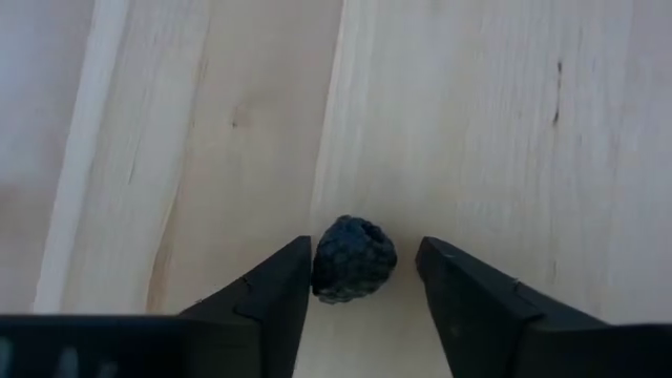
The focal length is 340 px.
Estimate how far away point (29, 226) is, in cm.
12.1
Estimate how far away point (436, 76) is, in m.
0.111
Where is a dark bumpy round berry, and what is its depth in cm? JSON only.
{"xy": [353, 258], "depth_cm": 9.4}
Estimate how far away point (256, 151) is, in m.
0.115
